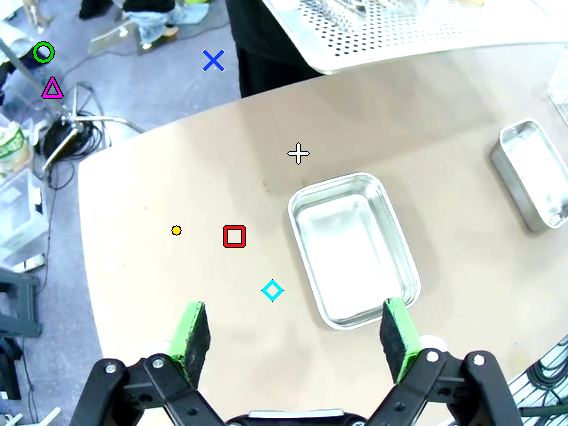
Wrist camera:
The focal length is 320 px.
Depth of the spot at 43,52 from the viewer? 1.939 meters.
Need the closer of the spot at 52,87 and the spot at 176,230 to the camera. The spot at 176,230.
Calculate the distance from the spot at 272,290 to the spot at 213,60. 1.654 meters.
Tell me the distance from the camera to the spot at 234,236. 0.449 meters.
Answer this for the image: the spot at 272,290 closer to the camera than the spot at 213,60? Yes.
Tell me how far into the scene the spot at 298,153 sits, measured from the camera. 0.482 meters.
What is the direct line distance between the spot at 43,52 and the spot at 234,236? 2.868 meters.
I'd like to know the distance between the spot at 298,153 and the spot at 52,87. 2.279 meters.
